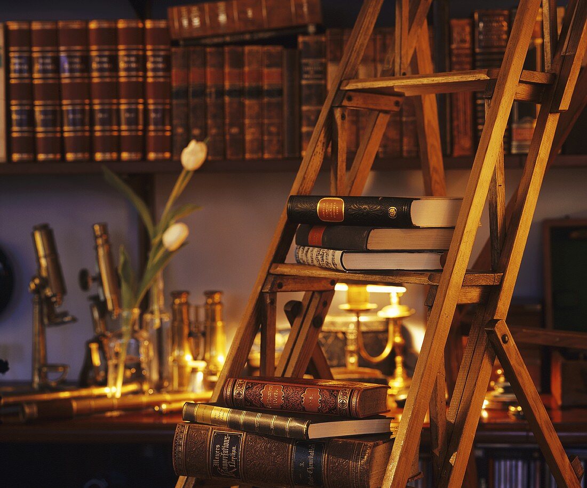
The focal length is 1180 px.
Measured from the camera, the gilded book spine bands at pixel (104, 89) is two hundred one centimetres away.
From where the picture was taken, the ornate embossed book cover at pixel (306, 395) is about one hundred forty-eight centimetres away.
The maximum extent of the gilded book spine bands at pixel (104, 89) is roughly twenty-four centimetres.
Tip to tip, the glass vase at pixel (127, 353) measures about sixteen centimetres.
In actual size, the bigger of the brass instrument at pixel (46, 305) and the ornate embossed book cover at pixel (306, 395) is the brass instrument.
To grasp the glass vase at pixel (127, 353), the gripper must open about seven centimetres.
From the lens, the brass instrument at pixel (46, 305) is about two hundred eight centimetres away.
The real-world length of the book with gilded cover at pixel (283, 423) comes to approximately twenty-six centimetres.
